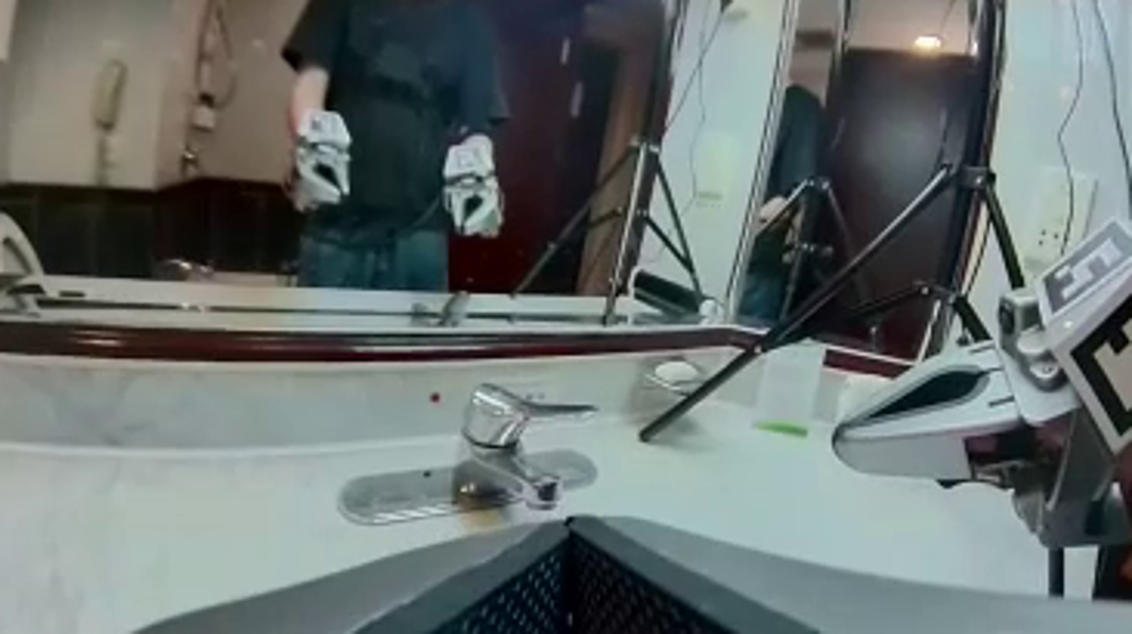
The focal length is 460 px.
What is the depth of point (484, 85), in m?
1.099
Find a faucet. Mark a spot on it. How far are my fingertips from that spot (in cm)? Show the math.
Where the fingertips would meet: at (596, 497), depth ≈ 11.0 cm
Faucet: at (493, 425), depth ≈ 40.7 cm
Ahead = object depth - fingertip depth = 40.7 - 11.0 = 29.7 cm
Right of the fingertips ≈ -7.2 cm
Down from the fingertips ≈ 7.4 cm
Total distance = sqrt(ahead^2 + right^2 + down^2) = sqrt(29.7^2 + (-7.2)^2 + 7.4^2) = 31.4 cm
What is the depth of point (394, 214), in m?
1.069
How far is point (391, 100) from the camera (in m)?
0.988
